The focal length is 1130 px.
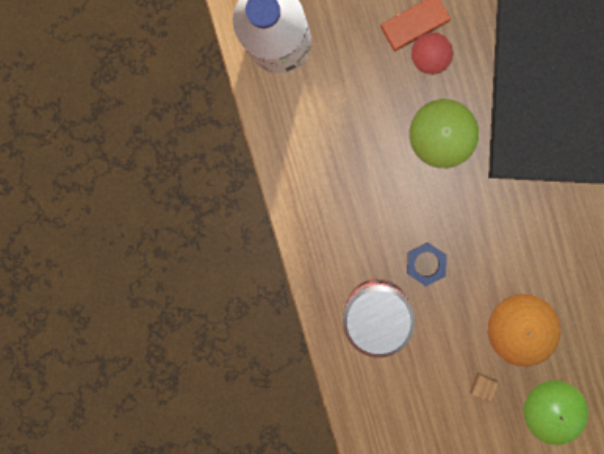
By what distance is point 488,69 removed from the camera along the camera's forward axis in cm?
114.8

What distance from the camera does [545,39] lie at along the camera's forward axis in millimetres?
1113

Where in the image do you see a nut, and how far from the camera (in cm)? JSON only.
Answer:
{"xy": [435, 274], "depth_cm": 113.3}

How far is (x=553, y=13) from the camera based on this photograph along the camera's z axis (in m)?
1.112

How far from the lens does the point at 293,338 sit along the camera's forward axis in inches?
80.89

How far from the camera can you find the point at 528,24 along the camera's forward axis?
1113 millimetres

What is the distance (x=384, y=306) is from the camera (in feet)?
3.396

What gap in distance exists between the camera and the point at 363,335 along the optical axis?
3.401 ft

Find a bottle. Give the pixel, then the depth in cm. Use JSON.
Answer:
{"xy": [273, 28], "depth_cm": 99.1}

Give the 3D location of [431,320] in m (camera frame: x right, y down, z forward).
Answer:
(0.132, 0.095, 1.154)

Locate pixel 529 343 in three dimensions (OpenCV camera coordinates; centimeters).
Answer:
(21.9, 11.2, 108.4)

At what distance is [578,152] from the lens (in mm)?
1112

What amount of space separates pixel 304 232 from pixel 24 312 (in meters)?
1.062
